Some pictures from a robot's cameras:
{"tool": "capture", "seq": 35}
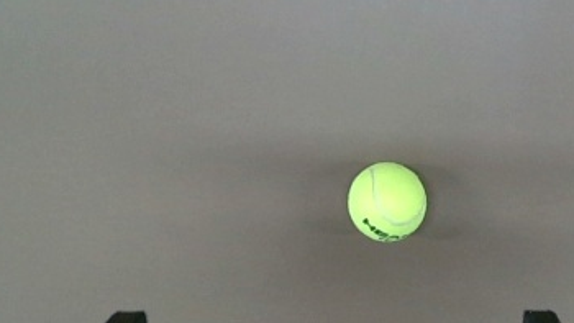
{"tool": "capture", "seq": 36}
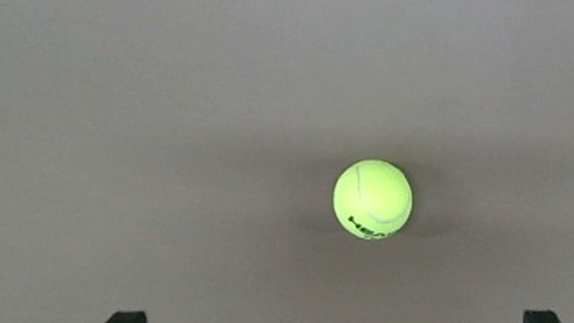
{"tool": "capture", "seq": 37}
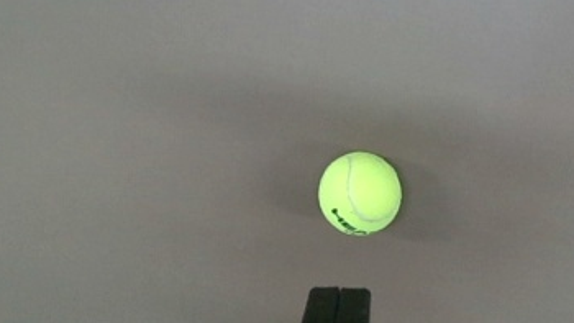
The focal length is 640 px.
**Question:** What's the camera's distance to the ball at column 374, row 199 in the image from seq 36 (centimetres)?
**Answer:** 50.2 cm

